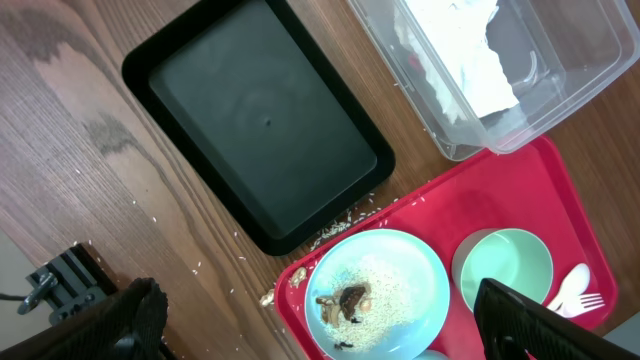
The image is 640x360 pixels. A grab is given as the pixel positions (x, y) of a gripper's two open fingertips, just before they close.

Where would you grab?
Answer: [[505, 258], [530, 216]]

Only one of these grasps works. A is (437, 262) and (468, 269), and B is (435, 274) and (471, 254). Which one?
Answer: A

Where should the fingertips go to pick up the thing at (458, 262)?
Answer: [[437, 251], [475, 257]]

